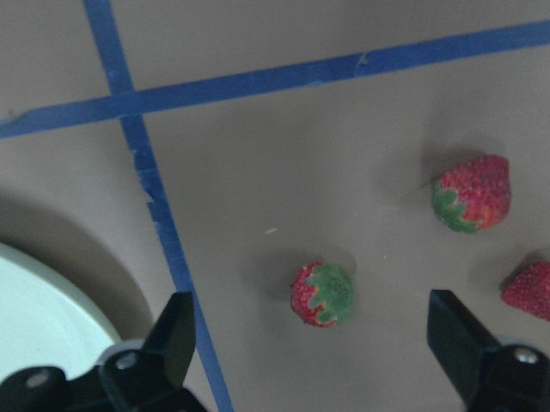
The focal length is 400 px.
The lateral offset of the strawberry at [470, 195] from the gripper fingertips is 6.8 centimetres right.
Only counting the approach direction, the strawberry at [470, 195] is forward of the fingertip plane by 2.1 centimetres.
